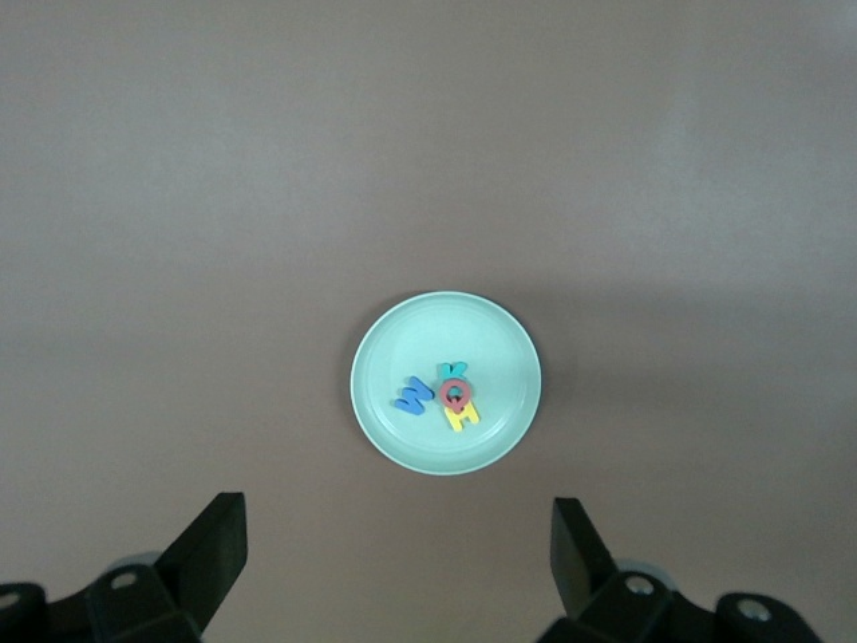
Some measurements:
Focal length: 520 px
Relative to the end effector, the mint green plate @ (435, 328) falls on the right.
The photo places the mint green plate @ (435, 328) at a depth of 55.5 cm.
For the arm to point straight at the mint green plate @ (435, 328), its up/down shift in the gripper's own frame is 2.6 cm up.
